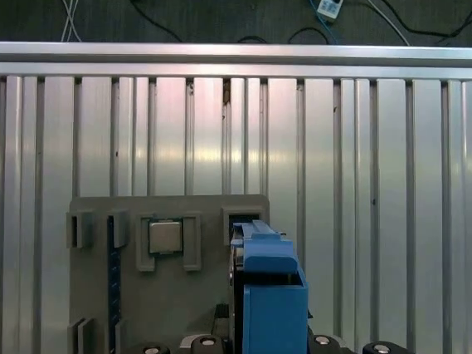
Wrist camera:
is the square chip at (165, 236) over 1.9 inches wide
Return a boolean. False
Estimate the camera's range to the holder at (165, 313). 13.3 inches.
